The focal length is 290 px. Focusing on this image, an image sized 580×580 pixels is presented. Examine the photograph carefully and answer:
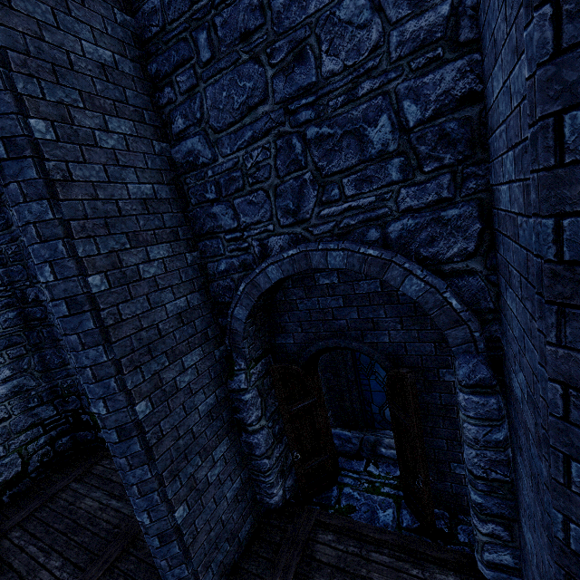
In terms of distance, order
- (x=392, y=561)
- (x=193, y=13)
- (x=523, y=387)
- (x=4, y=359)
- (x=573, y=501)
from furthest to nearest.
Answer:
(x=4, y=359)
(x=392, y=561)
(x=193, y=13)
(x=523, y=387)
(x=573, y=501)

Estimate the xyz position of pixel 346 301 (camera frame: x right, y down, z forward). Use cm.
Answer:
(82, 16, 420)

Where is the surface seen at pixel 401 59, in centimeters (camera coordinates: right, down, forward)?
(99, -206, 259)

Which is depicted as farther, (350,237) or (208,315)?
(208,315)

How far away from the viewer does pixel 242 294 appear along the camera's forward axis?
4.04 meters

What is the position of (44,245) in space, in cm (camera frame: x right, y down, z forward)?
(-235, -43, 278)

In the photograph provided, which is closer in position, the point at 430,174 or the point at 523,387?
the point at 523,387

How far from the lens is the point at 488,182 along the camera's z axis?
101 inches

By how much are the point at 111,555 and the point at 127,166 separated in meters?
6.19

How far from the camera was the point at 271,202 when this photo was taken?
355cm

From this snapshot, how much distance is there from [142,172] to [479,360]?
4.38m

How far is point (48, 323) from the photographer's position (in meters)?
7.20

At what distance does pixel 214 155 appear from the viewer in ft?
12.2

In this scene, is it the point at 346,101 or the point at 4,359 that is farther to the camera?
the point at 4,359

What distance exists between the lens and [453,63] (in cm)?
245

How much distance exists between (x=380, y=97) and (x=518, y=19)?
1530mm

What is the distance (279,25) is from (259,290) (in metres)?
2.88

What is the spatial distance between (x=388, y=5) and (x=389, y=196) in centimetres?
159

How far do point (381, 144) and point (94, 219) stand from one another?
3038mm

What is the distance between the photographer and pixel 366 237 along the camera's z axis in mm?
3160

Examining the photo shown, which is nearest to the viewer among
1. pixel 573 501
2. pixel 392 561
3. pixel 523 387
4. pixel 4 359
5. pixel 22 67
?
pixel 573 501

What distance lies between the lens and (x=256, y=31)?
3076 millimetres

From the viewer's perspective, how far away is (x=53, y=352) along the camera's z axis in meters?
7.35
